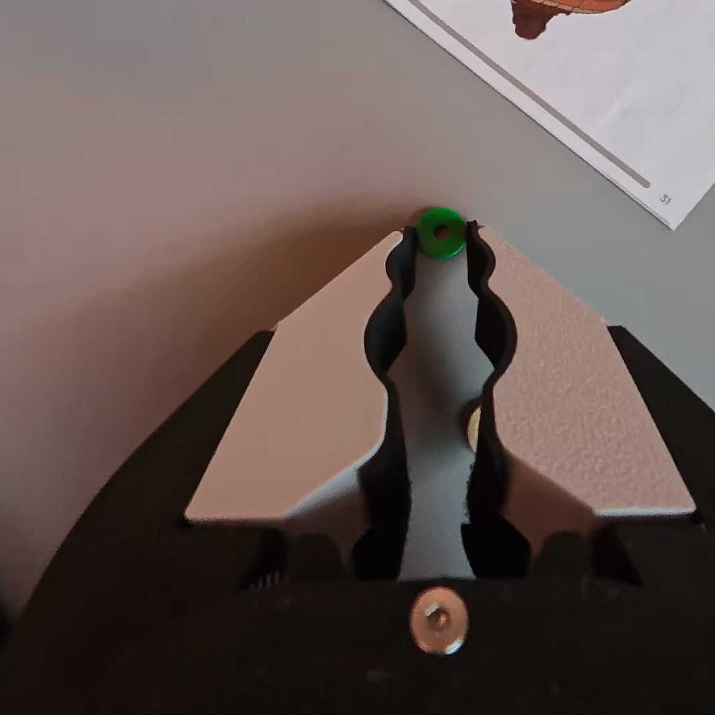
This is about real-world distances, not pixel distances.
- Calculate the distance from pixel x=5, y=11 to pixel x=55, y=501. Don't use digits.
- Seven inches.
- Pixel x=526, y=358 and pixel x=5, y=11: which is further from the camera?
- Pixel x=5, y=11.
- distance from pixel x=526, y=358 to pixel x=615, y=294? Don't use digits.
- Three inches.
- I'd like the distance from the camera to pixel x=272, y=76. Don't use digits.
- Six inches.
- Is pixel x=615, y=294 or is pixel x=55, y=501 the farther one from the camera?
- Pixel x=55, y=501.
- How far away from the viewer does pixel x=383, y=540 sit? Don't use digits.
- Six inches.
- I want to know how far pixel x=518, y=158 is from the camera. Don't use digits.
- Six inches.
